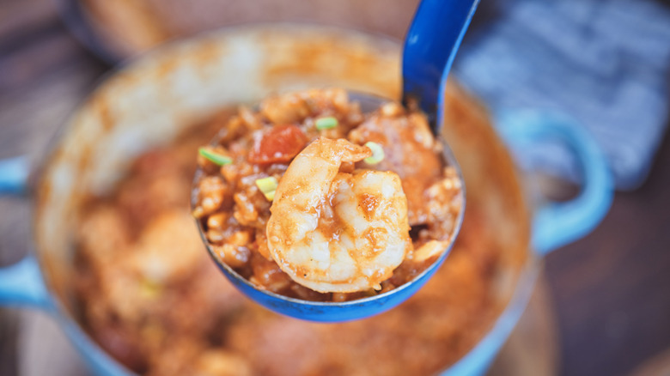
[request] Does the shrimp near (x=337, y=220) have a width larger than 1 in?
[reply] Yes.
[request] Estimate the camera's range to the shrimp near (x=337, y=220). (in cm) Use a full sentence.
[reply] The shrimp near (x=337, y=220) appears at a camera distance of 22.9 cm.
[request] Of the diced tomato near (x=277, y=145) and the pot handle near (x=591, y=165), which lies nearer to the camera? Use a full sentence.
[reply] Comparing the diced tomato near (x=277, y=145) with the pot handle near (x=591, y=165), the nearer to the camera is the diced tomato.
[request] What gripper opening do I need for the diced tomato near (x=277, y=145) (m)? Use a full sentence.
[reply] The diced tomato near (x=277, y=145) measures 0.013 m across.
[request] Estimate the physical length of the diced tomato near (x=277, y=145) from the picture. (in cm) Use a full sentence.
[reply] Measured along its longest side, the diced tomato near (x=277, y=145) is about 2.1 cm.
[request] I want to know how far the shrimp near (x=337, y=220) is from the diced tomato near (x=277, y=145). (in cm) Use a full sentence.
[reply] The shrimp near (x=337, y=220) and the diced tomato near (x=277, y=145) sit about 4.0 cm from each other.
